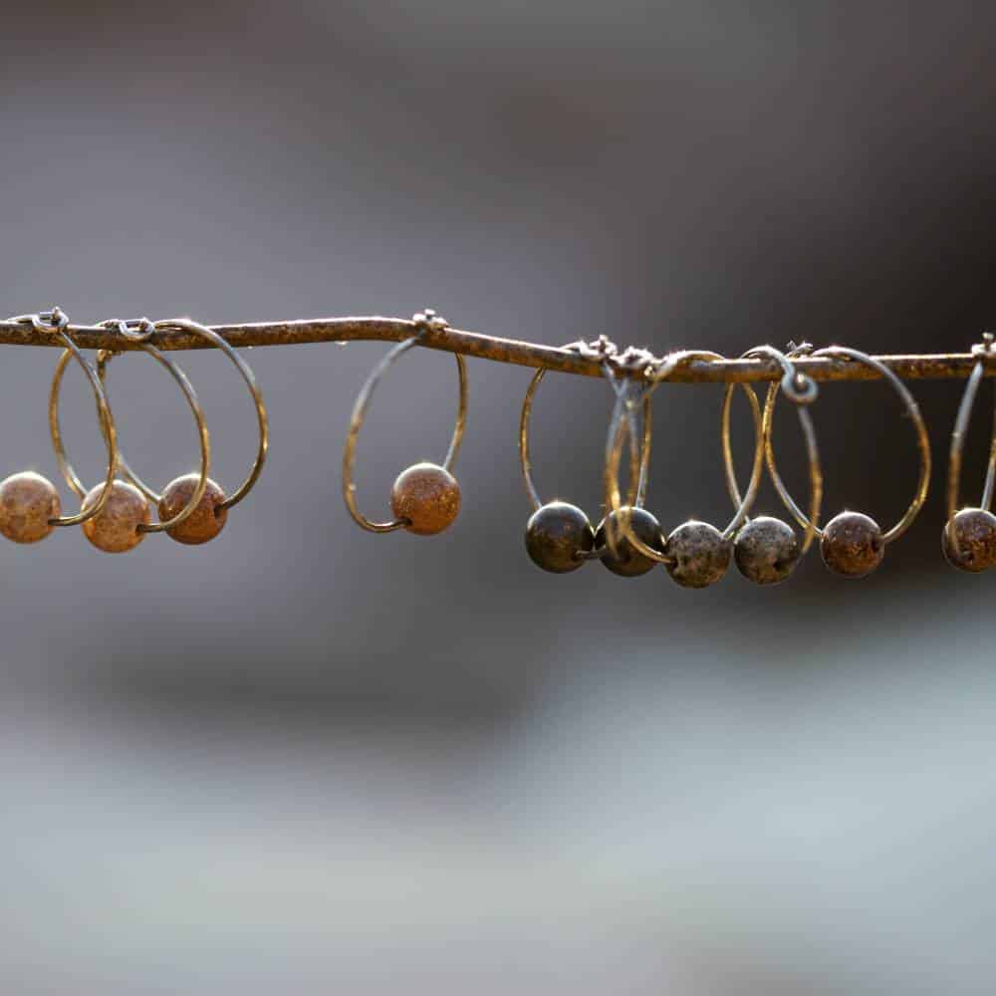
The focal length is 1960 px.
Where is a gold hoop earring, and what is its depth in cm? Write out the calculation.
Pixel: (767, 531)
Edge pixels: (767, 583), (781, 352)
Size in the image = √((781 - 767)² + (583 - 352)²) = 231 px
Actual size ≈ 2.1 cm
Depth = focal length · actual size / size in the image = 1960 · 2.1 / 231 = 17.8 cm
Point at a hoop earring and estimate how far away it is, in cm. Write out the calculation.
Pixel: (693, 536)
Edge pixels: (677, 353), (693, 586)
Size in the image = √((693 - 677)² + (586 - 353)²) = 234 px
Actual size ≈ 2.1 cm
Depth = focal length · actual size / size in the image = 1960 · 2.1 / 234 = 17.6 cm
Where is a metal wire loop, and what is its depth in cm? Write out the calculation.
Pixel: (365, 404)
Edge pixels: (357, 524), (438, 317)
Size in the image = √((438 - 357)² + (524 - 317)²) = 222 px
Actual size ≈ 1.9 cm
Depth = focal length · actual size / size in the image = 1960 · 1.9 / 222 = 16.8 cm
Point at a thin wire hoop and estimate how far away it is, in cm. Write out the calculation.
Pixel: (103, 411)
Edge pixels: (57, 308), (101, 511)
Size in the image = √((101 - 57)² + (511 - 308)²) = 208 px
Actual size ≈ 1.9 cm
Depth = focal length · actual size / size in the image = 1960 · 1.9 / 208 = 17.9 cm
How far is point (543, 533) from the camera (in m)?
0.179
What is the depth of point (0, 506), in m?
0.178
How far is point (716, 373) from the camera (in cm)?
17.3
